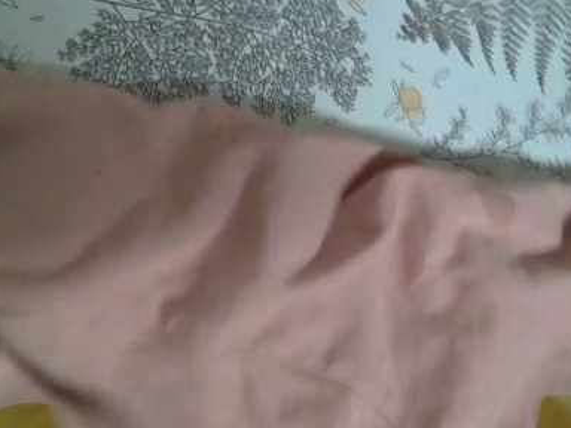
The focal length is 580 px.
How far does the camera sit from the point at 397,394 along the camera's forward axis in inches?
8.03

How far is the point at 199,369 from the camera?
0.579 feet

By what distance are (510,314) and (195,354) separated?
12.3 cm

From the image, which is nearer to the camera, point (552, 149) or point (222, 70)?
point (222, 70)

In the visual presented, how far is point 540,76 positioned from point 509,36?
2.5cm

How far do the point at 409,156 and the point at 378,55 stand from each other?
0.049 metres

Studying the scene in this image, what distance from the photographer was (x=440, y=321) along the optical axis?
0.699ft

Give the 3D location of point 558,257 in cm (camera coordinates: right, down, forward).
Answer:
(11.3, 1.8, 23.9)

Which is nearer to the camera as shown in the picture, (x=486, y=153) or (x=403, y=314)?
(x=403, y=314)

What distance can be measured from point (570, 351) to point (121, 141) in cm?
19.9

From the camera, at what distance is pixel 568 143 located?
28.1cm

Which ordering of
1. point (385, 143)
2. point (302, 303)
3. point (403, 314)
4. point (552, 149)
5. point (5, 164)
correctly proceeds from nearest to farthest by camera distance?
1. point (5, 164)
2. point (302, 303)
3. point (403, 314)
4. point (385, 143)
5. point (552, 149)

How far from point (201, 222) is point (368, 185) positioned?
65mm

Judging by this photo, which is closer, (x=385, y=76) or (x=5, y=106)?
(x=5, y=106)

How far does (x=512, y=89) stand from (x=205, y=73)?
14.8 centimetres

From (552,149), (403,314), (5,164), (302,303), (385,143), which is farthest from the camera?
(552,149)

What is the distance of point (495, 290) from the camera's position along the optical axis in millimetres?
220

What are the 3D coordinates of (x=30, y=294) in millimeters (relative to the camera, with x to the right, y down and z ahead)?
(-71, 22, 160)

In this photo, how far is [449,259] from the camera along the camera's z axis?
0.708 feet

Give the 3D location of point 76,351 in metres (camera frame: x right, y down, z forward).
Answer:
(-0.060, 0.039, 0.165)

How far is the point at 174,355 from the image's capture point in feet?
0.573

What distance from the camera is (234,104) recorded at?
217 millimetres

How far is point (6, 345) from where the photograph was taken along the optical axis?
0.158m
